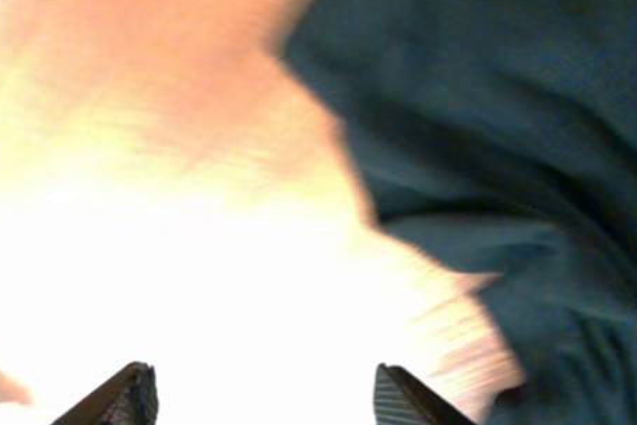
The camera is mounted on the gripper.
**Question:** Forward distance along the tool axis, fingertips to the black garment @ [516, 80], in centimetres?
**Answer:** 13.9

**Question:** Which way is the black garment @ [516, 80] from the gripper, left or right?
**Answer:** right

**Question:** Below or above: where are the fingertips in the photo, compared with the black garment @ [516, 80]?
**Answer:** below

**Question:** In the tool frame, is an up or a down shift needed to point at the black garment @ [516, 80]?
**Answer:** up

